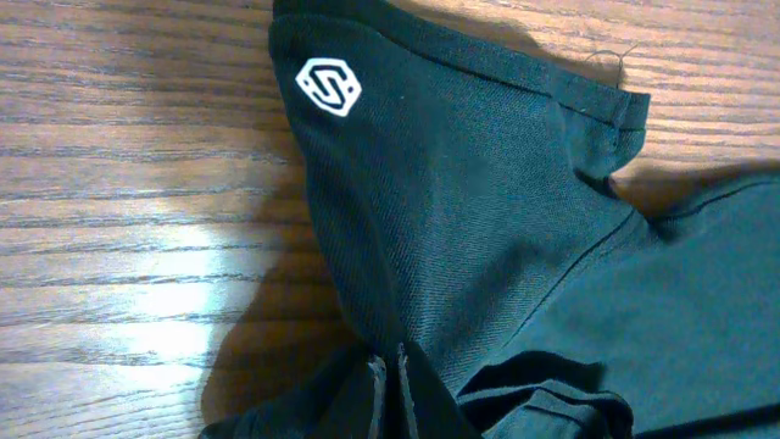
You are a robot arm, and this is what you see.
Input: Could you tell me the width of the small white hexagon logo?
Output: 2.0 centimeters.
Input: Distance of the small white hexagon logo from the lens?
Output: 12.7 centimeters.
